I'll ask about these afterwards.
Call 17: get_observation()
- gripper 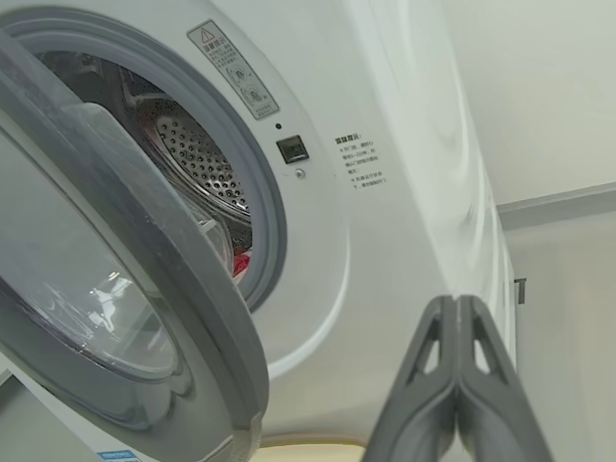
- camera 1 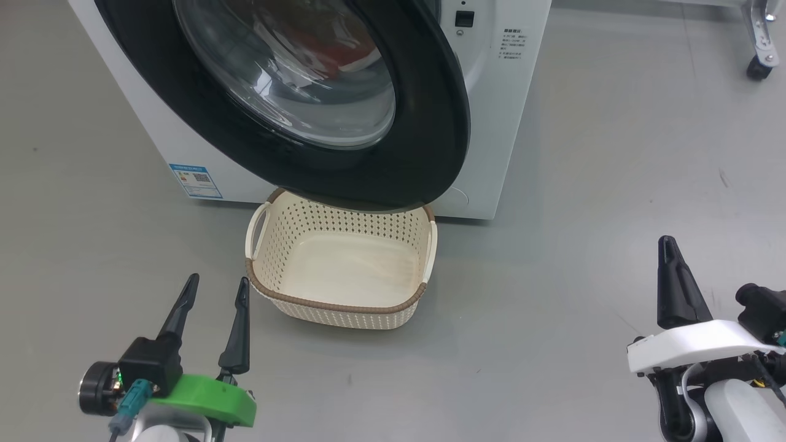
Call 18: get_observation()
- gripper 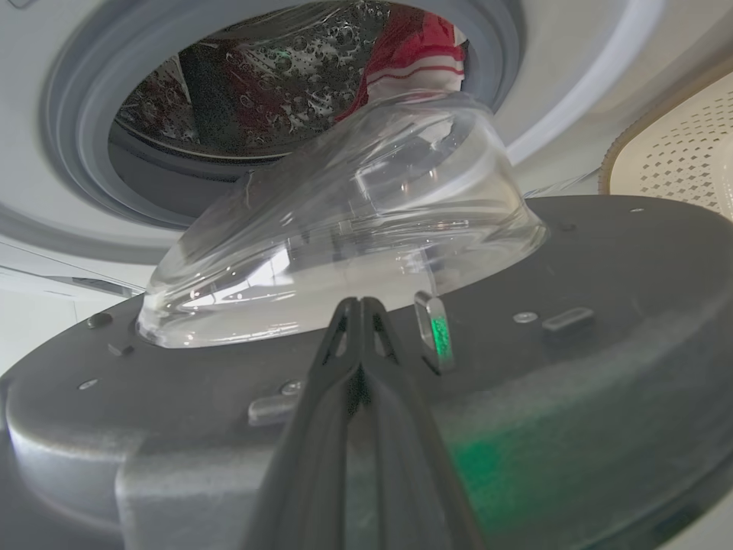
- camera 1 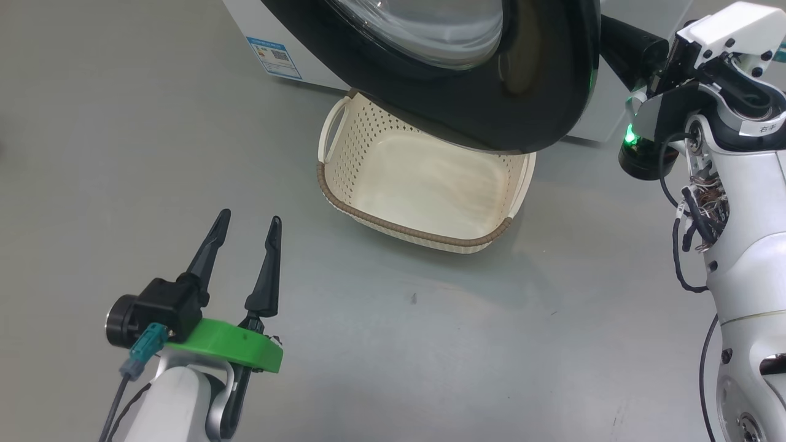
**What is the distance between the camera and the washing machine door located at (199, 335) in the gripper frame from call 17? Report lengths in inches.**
11 in

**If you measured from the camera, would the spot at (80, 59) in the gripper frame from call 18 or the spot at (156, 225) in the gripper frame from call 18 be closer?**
the spot at (80, 59) in the gripper frame from call 18

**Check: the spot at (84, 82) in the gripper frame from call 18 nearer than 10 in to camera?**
yes

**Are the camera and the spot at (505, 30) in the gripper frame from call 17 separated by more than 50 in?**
no

